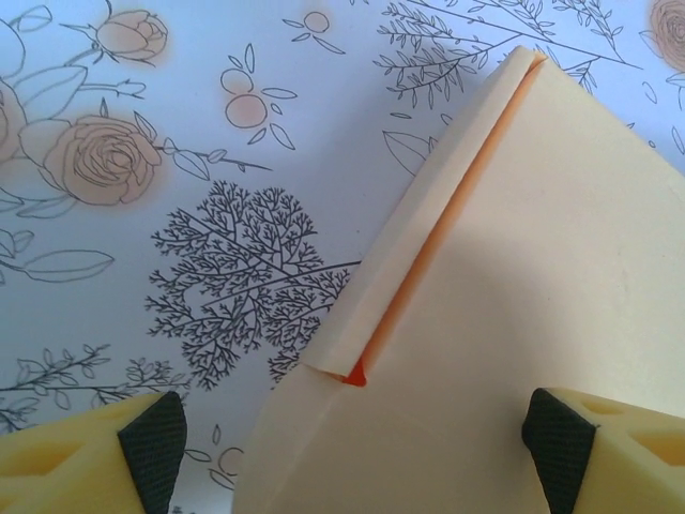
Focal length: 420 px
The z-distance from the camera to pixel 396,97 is 6in.
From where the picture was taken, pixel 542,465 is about 3in away.
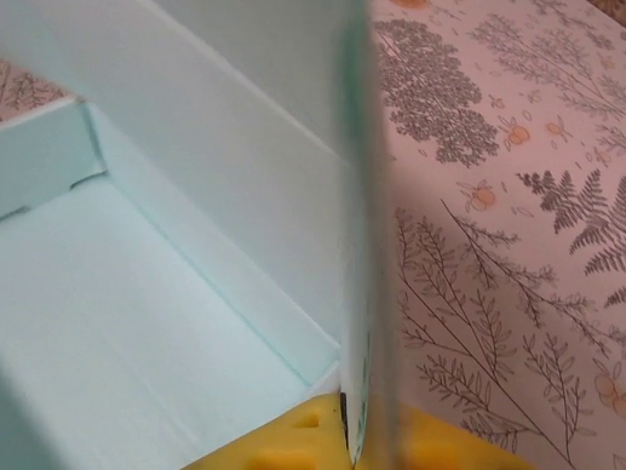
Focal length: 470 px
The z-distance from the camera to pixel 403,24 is 13in.
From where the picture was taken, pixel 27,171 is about 8in away.
